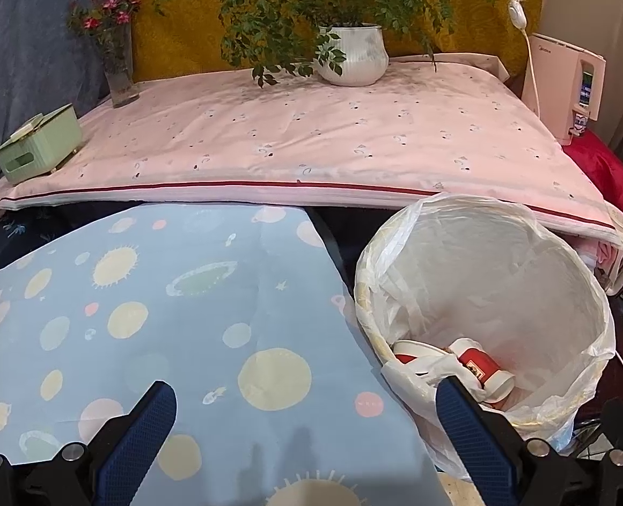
> The spot at (x=116, y=292) nearer to the lens than the spot at (x=218, y=118)? True or false?
True
> Compare the depth of the spot at (x=391, y=149) and the blue spotted tablecloth at pixel (x=173, y=312). Which is farther?
spot at (x=391, y=149)
> For this image, determine the depth of the spot at (x=111, y=366). [centimeters]
23.9
> Which one is farther, camera-wise: the spot at (x=119, y=68) or the spot at (x=377, y=309)?
spot at (x=119, y=68)
> Can you estimate how far the blue spotted tablecloth at pixel (x=173, y=312) is from the spot at (x=111, y=366) (centimeters)?
7.7
